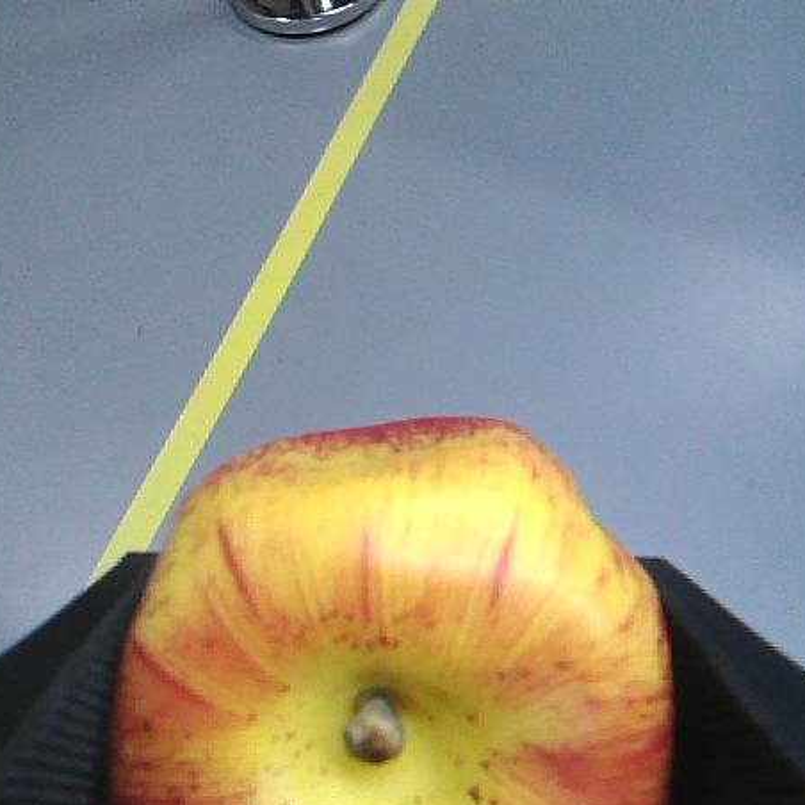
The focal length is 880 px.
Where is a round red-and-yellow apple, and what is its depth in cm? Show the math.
Position in the image: (396, 650)
Edges: (129, 636), (665, 636)
Span in the image = 665 - 129 = 536 px
Physical span ≈ 5.9 cm
Distance = focal length · physical span / span in the image = 880 · 5.9 / 536 = 9.7 cm
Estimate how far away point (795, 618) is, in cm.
108.6
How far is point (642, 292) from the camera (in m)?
1.299
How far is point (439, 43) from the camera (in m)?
1.554
